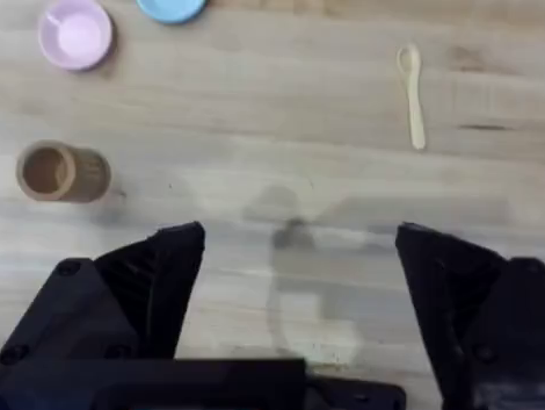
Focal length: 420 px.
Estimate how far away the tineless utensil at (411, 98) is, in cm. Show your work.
Real size ≈ 11.0 cm
Edges: (408, 44), (414, 147)
Apparent size = √((414 − 408)² + (147 − 44)²) = 103 px
Depth = focal length × real size ÷ apparent size = 420 × 11.0 ÷ 103 = 44.9 cm
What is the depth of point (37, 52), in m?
0.460
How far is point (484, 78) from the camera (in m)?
0.446
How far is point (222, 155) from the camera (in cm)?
45.0
